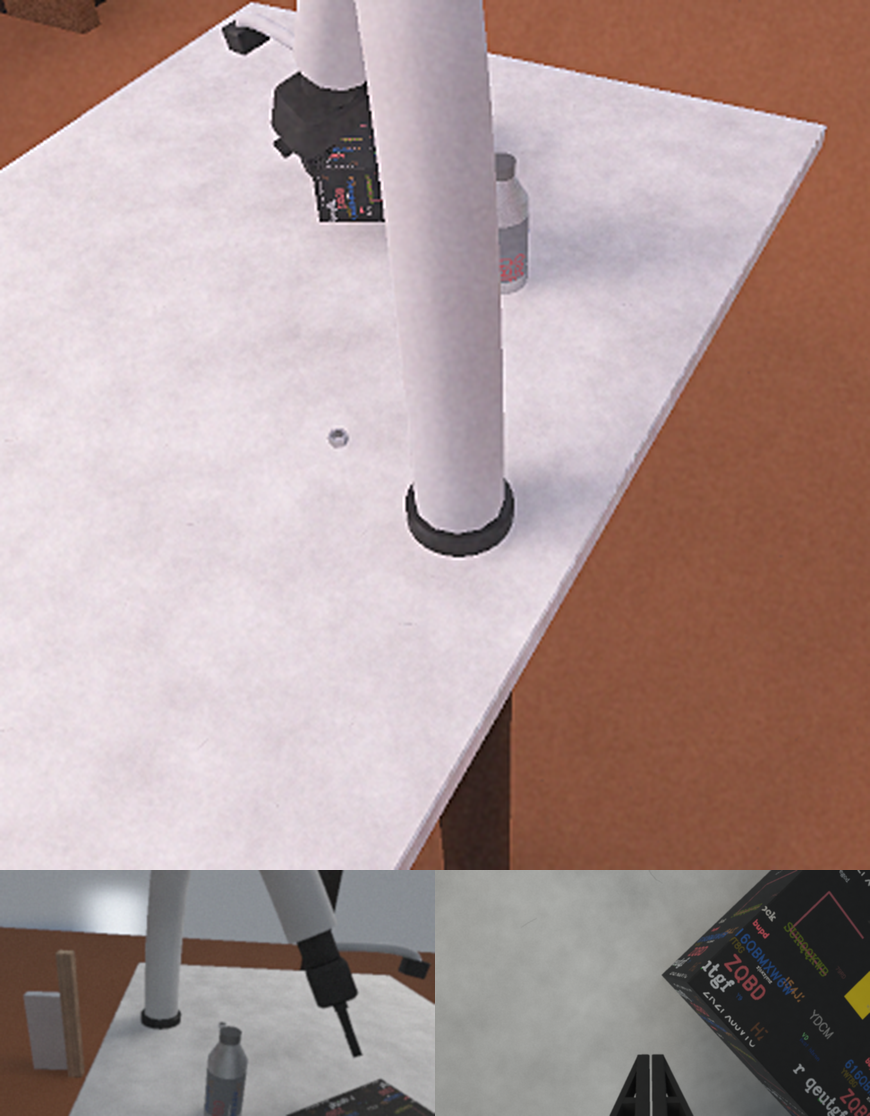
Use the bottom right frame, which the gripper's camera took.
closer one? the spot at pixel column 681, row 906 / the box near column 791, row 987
the box near column 791, row 987
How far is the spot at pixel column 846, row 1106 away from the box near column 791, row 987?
approximately 3.1 inches
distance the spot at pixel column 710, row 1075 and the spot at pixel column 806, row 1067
approximately 3.2 inches
